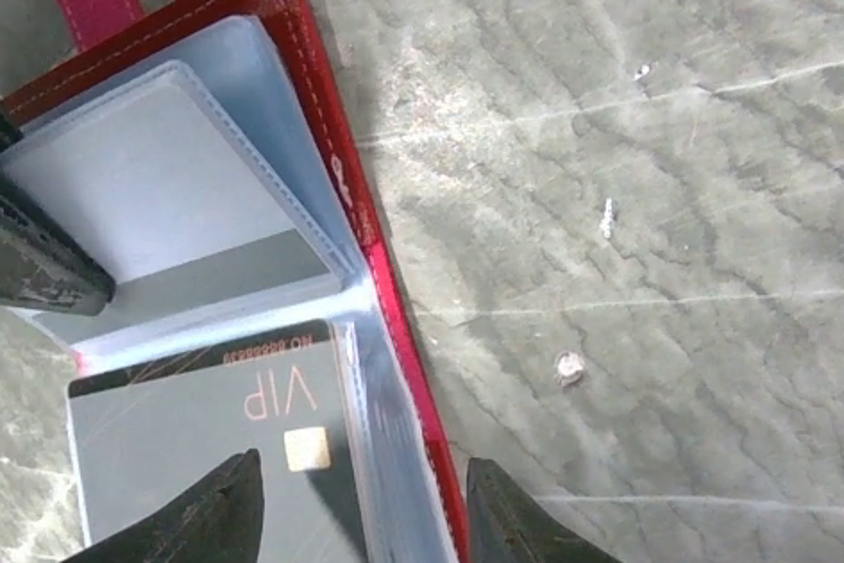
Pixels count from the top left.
### How far ahead of your fingertips is the thin credit card, counting only the way the gripper faces (meters)? Answer in JSON.
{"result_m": 0.027}

### Which way, and how far, should the hand shift sideways to be centered on the thin credit card (meters)? Answer in JSON. Use signs: + is right.
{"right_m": -0.046}

